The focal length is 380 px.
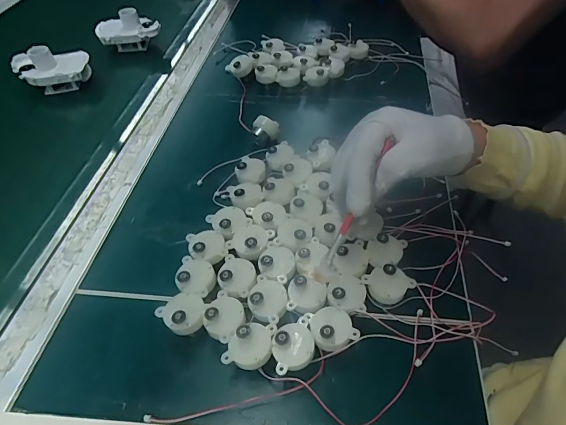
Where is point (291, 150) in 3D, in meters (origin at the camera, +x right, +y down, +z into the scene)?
(0.010, -0.069, 0.425)

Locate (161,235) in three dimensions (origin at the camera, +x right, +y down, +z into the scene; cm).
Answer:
(-12.0, 2.2, 39.8)

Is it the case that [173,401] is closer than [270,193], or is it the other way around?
[173,401]

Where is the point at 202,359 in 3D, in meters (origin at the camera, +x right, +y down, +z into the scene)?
(-0.062, 0.116, 0.311)

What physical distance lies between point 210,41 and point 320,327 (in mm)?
531

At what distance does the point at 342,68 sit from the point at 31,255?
1.431 ft

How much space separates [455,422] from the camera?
0.871 feet

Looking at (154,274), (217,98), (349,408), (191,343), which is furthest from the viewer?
(217,98)

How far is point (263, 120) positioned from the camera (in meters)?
0.46

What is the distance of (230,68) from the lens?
55.5 cm

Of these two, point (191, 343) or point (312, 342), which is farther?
point (191, 343)

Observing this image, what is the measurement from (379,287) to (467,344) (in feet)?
0.27

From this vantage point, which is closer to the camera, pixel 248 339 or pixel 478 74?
pixel 248 339

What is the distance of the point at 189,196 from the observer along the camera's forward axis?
16.93 inches

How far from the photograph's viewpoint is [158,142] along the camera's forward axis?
491 millimetres

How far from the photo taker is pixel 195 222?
0.40 metres

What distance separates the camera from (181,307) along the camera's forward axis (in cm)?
31.8

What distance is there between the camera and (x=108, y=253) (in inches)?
15.28

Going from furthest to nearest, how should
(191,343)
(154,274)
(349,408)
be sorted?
(154,274) > (191,343) > (349,408)

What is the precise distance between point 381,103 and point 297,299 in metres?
0.34

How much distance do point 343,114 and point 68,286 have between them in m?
0.38

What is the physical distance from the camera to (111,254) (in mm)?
387

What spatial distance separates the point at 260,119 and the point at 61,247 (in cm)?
24.7
